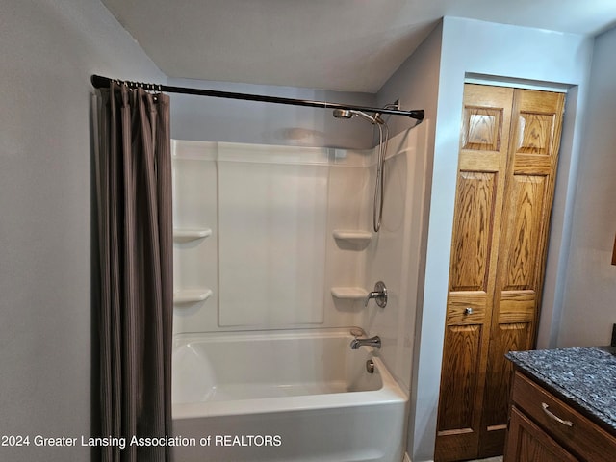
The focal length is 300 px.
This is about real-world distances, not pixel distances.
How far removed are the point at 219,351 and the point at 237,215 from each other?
3.40 feet

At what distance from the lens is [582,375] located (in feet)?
3.72

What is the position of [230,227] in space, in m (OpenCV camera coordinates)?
(-0.58, -0.03, 2.26)

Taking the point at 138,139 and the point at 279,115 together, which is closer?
the point at 138,139

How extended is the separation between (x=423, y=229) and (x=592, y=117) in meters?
1.00

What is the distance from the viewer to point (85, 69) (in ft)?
3.91

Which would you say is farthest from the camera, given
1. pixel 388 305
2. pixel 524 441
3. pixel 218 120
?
pixel 218 120

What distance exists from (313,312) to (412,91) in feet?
5.55

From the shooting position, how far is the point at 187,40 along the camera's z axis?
1644 millimetres

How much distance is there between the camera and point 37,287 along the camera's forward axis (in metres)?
0.96

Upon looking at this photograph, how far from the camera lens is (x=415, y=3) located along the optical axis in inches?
50.9

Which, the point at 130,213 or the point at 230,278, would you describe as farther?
the point at 230,278

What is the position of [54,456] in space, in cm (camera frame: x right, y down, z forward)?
(-88, 78, 106)

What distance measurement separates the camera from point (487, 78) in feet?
4.93

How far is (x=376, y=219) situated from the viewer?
6.94 feet

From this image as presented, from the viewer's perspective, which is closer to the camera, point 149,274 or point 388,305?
point 149,274

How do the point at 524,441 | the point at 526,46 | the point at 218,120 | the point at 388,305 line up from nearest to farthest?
the point at 524,441 < the point at 526,46 < the point at 388,305 < the point at 218,120

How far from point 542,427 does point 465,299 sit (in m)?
0.61

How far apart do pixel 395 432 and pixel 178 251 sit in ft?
5.90

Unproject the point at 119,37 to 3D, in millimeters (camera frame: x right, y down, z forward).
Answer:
(-917, -945, 1480)

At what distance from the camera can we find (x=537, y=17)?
54.4 inches

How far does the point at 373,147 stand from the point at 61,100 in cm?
190

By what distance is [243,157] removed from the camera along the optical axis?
7.26 ft
